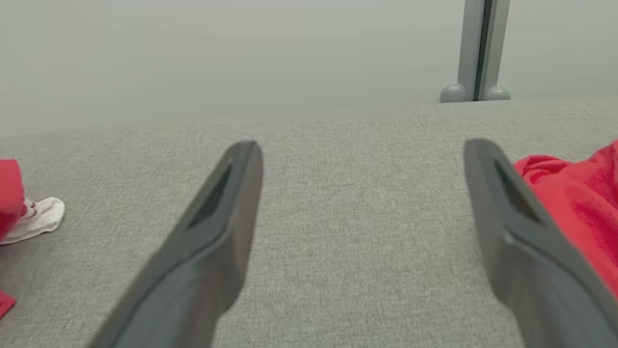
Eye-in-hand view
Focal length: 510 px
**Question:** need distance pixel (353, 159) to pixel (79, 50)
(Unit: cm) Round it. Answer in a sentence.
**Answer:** Pixel (353, 159) and pixel (79, 50) sit about 54 centimetres from each other.

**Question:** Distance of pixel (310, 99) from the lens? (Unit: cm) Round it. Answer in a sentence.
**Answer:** In camera coordinates, pixel (310, 99) has a depth of 80 centimetres.

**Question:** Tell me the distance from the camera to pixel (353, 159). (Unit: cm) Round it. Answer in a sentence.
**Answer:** Judging by eye, pixel (353, 159) is 39 centimetres from the camera.

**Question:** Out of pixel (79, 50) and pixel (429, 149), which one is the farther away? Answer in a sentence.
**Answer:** Looking at pixel (79, 50) and pixel (429, 149), the one further back is pixel (79, 50).

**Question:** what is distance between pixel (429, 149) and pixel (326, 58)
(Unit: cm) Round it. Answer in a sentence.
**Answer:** Pixel (429, 149) and pixel (326, 58) are 40 centimetres apart.

